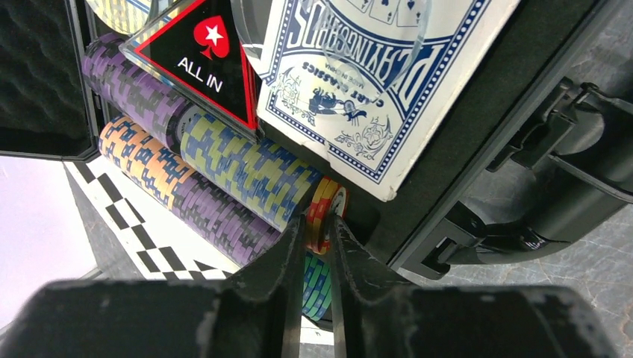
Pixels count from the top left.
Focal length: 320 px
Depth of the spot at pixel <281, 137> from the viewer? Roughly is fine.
14 centimetres
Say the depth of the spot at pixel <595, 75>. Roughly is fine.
12 centimetres
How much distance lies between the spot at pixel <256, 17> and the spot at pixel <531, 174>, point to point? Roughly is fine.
13 centimetres
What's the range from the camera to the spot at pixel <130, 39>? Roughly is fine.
13 centimetres
